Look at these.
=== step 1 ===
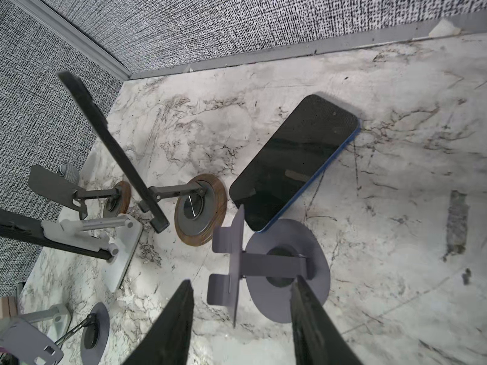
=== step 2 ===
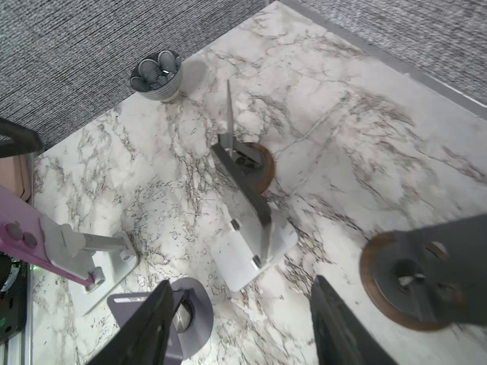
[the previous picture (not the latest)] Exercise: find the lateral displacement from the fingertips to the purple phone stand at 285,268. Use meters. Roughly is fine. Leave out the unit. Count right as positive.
0.04
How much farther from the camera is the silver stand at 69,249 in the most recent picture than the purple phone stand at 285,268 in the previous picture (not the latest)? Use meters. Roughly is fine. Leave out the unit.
0.07
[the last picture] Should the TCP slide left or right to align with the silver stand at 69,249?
left
